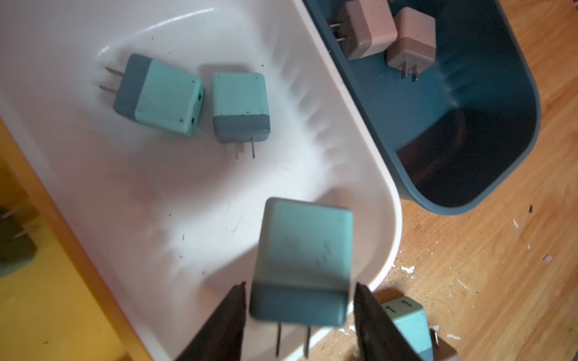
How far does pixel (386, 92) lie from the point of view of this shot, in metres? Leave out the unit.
0.218

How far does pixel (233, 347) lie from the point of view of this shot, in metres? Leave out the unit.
0.084

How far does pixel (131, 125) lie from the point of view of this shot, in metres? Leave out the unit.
0.168

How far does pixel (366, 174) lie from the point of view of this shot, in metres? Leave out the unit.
0.157

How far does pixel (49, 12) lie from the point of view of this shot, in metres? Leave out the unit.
0.126

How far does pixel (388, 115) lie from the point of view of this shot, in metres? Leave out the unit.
0.217

